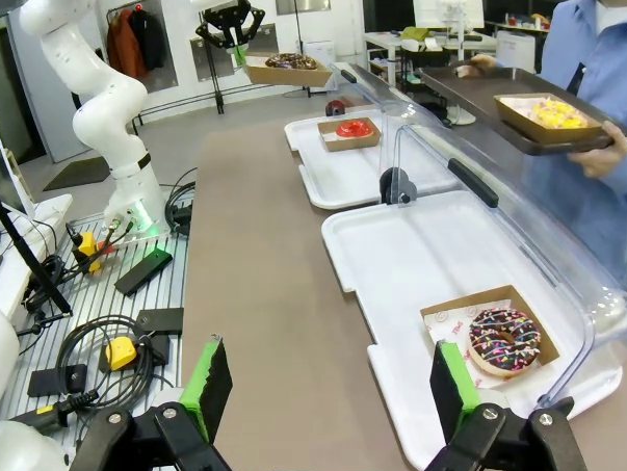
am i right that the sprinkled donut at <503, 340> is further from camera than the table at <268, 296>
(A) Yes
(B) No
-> B
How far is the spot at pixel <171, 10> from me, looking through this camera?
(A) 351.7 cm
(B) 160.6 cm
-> A
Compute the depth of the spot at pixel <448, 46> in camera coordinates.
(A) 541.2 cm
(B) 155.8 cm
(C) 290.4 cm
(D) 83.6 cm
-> C
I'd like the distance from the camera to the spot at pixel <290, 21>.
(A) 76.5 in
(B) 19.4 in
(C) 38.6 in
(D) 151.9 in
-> D
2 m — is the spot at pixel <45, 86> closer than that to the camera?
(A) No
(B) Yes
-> A
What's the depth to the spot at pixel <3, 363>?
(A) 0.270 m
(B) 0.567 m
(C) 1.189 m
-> A
